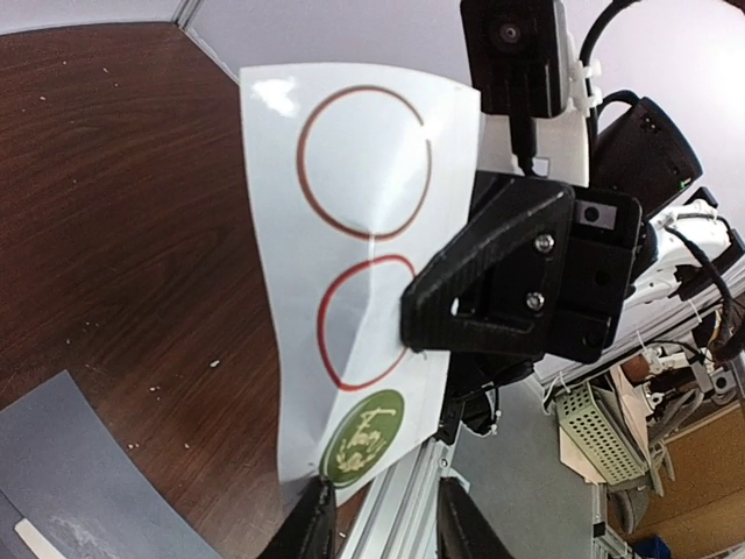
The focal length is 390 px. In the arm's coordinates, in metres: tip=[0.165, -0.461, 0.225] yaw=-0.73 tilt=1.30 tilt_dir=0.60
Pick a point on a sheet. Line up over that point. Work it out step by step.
Sheet: pixel (362, 153)
Where the gripper would land: (183, 535)
Gap right in the image: about -0.050 m, ignoring height (the point only appears right of the landing spot because of the viewpoint)
Gap up in the image: about 0.041 m
Image right, in the arm's axes = (cos(yaw), sin(yaw)) = (cos(-0.73), sin(-0.73)) = (0.745, -0.667)
Image up, in the arm's axes = (-sin(yaw), cos(yaw)) = (0.667, 0.745)
Move = gap right * image right + gap up * image up = -0.050 * (0.745, -0.667) + 0.041 * (0.667, 0.745) = (-0.010, 0.064) m
Goal = tip + move = (0.165, -0.461) + (-0.010, 0.064) = (0.155, -0.397) m
Distance to move = sqrt((-0.010)^2 + 0.064^2) = 0.065 m
Lined up before the move (within 0.02 m)? 0.065 >= 0.02, so no
